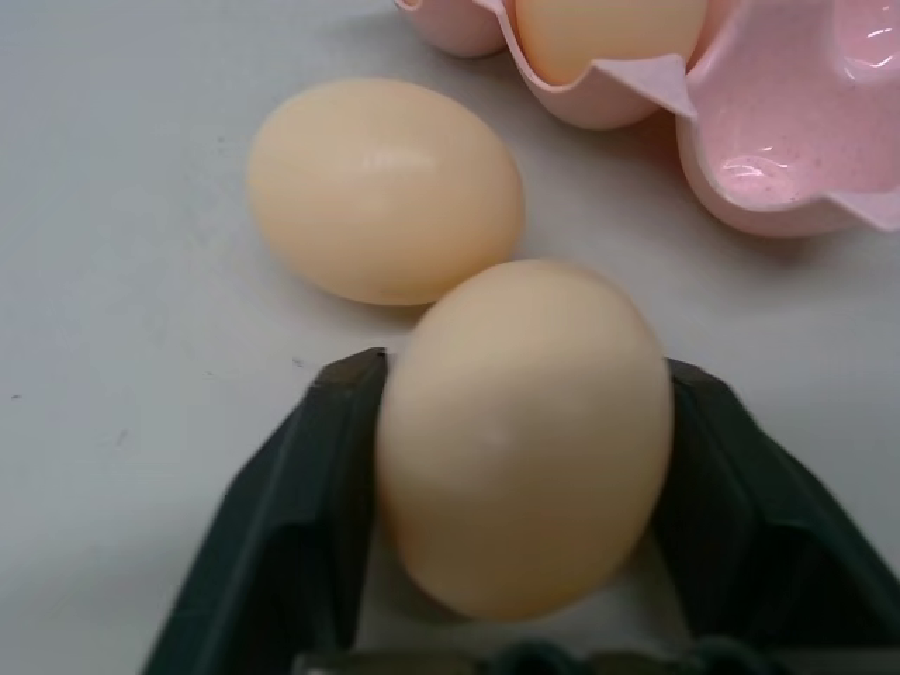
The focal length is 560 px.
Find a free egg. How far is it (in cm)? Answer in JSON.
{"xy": [383, 189], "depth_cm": 8.4}
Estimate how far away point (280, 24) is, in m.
0.16
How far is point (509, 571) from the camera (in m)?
0.07
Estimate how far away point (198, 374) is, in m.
0.10
